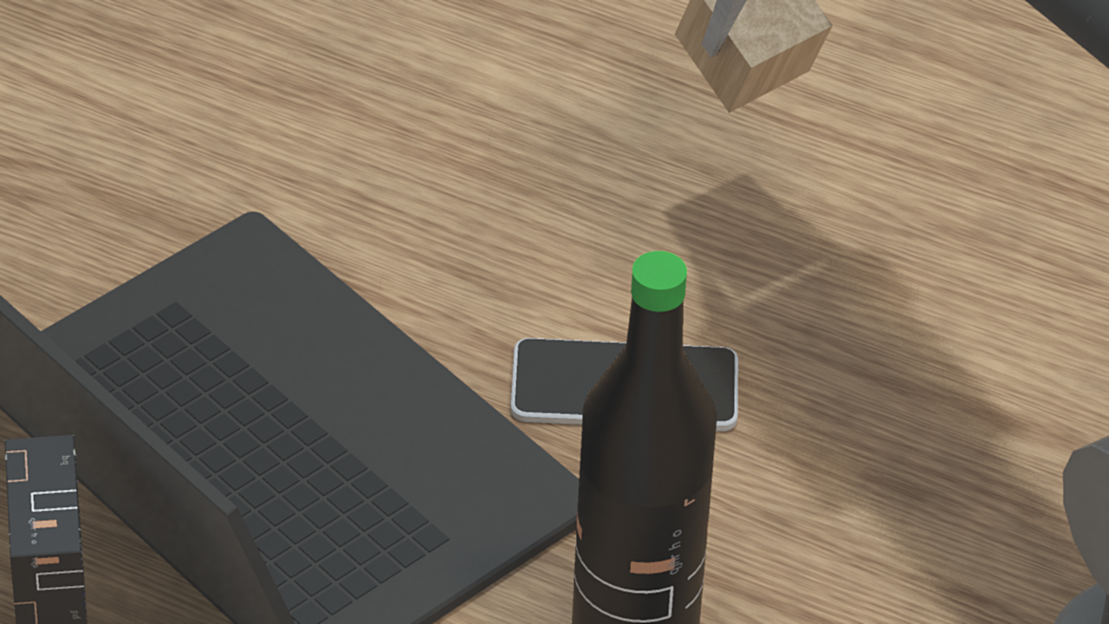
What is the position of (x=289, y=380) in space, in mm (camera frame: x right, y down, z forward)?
(-165, 42, 2679)

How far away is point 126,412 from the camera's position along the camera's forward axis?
2.39 m

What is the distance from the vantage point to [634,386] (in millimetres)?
2386

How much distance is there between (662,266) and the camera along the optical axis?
7.704 feet

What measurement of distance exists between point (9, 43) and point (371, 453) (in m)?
0.46

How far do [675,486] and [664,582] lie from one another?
81mm

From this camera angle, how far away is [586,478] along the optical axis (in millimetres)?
2441

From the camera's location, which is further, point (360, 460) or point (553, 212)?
point (553, 212)

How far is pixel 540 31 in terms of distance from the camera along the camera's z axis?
2933mm

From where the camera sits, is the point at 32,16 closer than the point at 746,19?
No

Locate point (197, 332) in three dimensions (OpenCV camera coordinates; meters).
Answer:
(-0.224, 0.013, 2.704)

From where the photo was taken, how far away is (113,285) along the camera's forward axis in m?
2.75

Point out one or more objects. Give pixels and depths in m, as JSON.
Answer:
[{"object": "bottle", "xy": [645, 467], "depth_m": 2.403}]

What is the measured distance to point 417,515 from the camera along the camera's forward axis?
2.60 meters

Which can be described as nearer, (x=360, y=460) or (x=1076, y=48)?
(x=360, y=460)

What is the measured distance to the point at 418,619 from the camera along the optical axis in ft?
8.35

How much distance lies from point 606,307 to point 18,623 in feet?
1.72

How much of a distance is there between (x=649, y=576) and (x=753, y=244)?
0.39m
